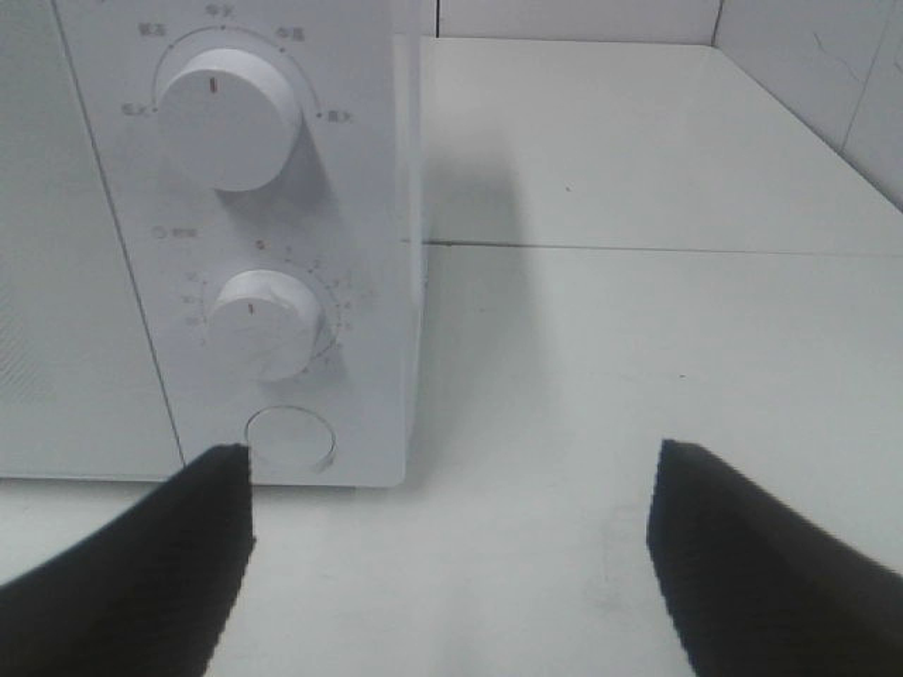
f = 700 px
Input: How far ahead along the tool axis is the round button at [289, 439] from the TCP?
(A) 74 millimeters
(B) 151 millimeters
(C) 18 millimeters
(D) 36 millimeters
Output: B
Input: To center the gripper on the round button at [289, 439], go left or right?
(A) right
(B) left
Output: B
